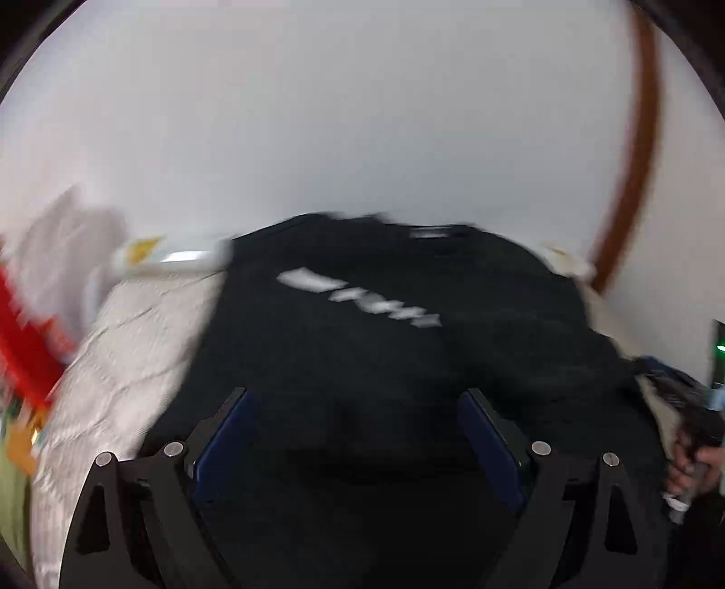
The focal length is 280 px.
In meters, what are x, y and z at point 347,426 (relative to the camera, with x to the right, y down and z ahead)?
(-0.006, 0.078, 0.181)

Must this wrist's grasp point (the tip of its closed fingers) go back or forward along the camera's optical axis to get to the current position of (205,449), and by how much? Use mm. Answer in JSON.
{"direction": "back", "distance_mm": 61}

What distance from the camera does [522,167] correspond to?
1.143 feet

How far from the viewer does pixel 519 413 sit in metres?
0.199

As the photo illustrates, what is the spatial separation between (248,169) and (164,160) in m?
0.128

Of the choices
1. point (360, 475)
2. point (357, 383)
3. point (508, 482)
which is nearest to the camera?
point (508, 482)

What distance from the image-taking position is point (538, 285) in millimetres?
341

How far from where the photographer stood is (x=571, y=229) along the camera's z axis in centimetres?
43.4

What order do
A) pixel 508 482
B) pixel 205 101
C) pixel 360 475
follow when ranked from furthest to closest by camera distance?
pixel 205 101 > pixel 360 475 > pixel 508 482

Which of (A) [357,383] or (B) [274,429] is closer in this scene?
(B) [274,429]

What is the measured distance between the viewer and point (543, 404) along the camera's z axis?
201mm

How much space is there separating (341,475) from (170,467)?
122 millimetres

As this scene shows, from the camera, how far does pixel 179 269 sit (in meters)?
0.308

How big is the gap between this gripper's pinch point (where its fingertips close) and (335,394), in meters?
0.074

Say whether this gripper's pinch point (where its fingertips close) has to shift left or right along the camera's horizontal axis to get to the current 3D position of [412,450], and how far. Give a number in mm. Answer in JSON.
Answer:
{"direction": "right", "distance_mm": 39}

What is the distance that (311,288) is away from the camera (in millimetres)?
281

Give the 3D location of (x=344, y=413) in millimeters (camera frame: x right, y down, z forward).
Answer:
(-8, 71, 188)

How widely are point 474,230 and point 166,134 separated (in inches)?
17.83

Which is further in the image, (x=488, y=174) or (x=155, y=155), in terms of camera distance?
(x=488, y=174)

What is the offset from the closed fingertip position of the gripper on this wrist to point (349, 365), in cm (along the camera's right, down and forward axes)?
(-0.5, 0.8, 8.9)

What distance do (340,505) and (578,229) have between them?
0.637 m

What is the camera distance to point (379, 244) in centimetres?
32.9

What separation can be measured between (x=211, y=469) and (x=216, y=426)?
0.66 inches

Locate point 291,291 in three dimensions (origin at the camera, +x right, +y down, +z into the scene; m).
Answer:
(-0.064, -0.021, 0.274)

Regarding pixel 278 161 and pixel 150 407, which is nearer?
pixel 150 407

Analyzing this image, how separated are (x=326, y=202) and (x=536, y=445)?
0.363m

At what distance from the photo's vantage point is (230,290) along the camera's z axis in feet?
0.842
